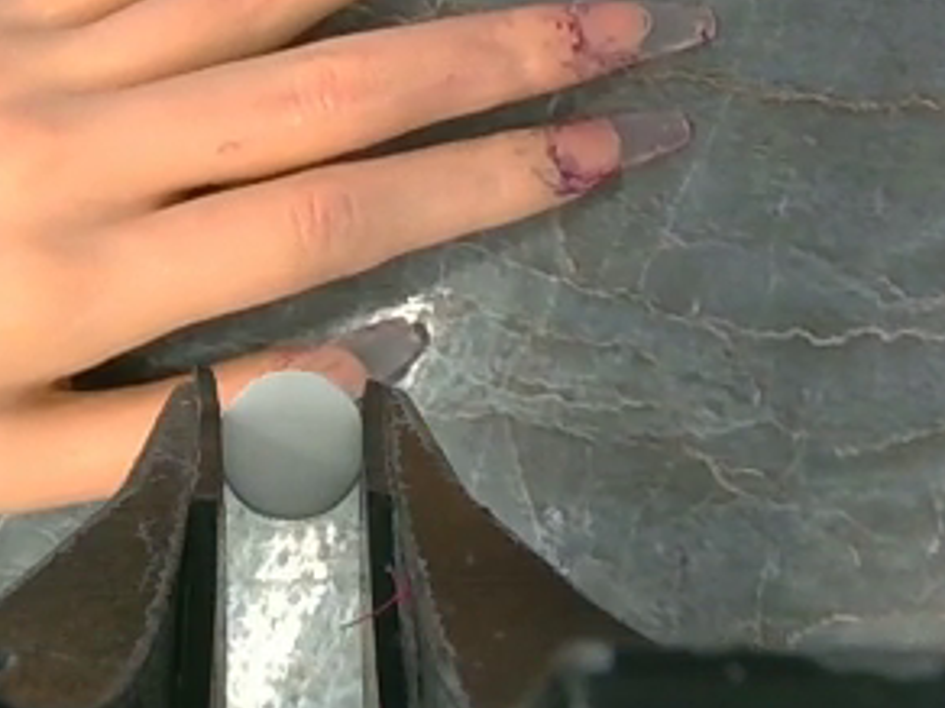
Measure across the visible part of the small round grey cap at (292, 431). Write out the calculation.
True span ~ 1.5 cm
Endpoints: (292, 373), (292, 518)
Apparent span = 518 - 373 = 145 px
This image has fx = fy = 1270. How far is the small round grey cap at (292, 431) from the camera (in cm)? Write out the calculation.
Depth = focal length * true span / apparent span = 1270 * 1.5 / 145 = 13.1 cm
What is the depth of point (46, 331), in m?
0.19
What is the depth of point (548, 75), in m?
0.19
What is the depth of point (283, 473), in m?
0.13
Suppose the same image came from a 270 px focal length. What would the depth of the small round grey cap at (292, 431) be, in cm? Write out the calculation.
Depth = focal length * true span / apparent span = 270 * 1.5 / 145 = 2.8 cm
